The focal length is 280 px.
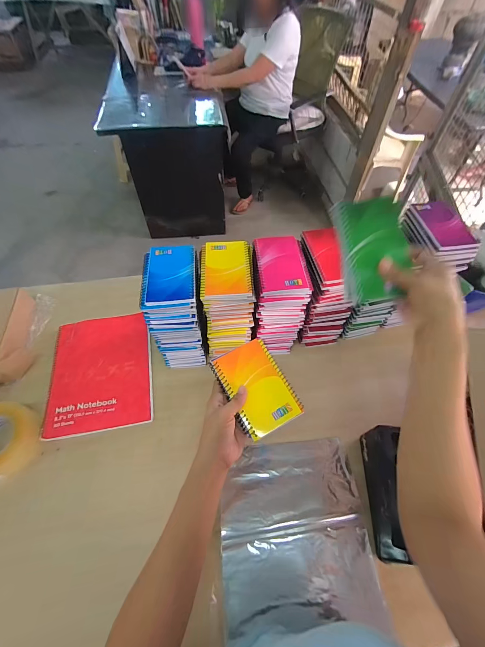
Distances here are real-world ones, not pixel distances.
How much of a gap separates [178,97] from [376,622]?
2.798 m

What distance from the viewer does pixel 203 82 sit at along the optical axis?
2.055m

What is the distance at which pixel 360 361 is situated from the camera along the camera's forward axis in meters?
0.736

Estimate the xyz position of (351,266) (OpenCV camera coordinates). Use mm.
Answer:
(136, -71, 354)

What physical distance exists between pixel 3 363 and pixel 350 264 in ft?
2.362

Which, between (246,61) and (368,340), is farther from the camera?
(246,61)

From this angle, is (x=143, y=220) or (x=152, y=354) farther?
(x=143, y=220)

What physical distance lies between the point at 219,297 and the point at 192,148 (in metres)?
1.820

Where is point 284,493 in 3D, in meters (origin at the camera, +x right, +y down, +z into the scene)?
(0.079, 0.320, 0.534)

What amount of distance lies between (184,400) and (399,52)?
6.761ft

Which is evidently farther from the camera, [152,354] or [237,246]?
[152,354]

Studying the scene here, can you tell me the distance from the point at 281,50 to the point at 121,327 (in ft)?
7.573

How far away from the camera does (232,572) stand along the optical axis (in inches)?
18.68

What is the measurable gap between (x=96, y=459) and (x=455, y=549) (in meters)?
0.613

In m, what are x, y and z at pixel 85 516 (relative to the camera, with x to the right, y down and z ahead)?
(-0.321, 0.393, 0.576)

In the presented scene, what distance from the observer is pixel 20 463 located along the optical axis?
0.549 meters

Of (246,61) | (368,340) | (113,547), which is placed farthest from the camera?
(246,61)

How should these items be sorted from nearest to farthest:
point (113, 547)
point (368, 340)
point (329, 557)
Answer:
point (329, 557) < point (113, 547) < point (368, 340)

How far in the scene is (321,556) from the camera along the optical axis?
1.610ft

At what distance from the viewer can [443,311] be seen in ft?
1.000

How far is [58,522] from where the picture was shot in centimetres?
56.0

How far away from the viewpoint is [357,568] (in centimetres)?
48.8

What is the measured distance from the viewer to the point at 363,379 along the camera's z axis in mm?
735
